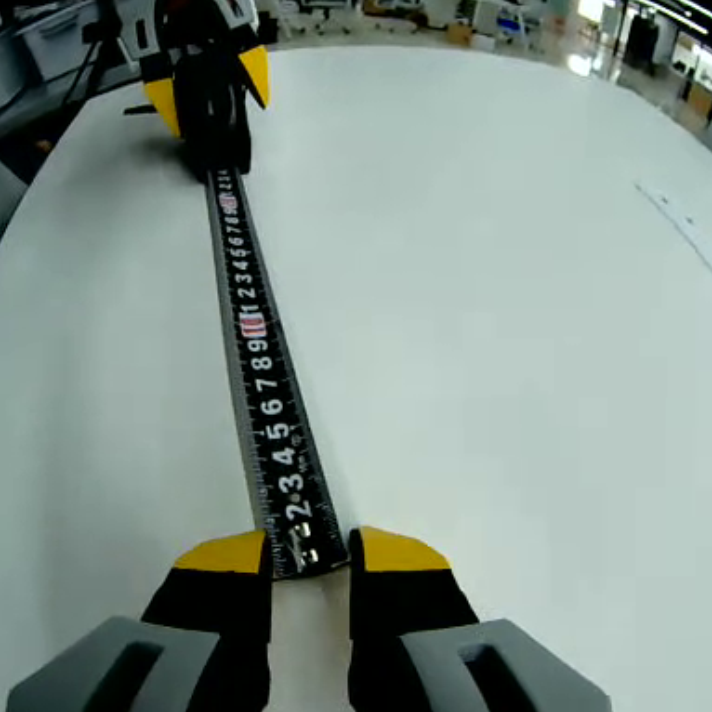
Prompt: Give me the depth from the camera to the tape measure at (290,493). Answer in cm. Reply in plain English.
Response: From the viewpoint of this photo, the tape measure at (290,493) is 12.6 cm away.

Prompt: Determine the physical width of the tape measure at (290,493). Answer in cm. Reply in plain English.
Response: A grasp on the tape measure at (290,493) requires a jaw opening of about 2.5 cm.

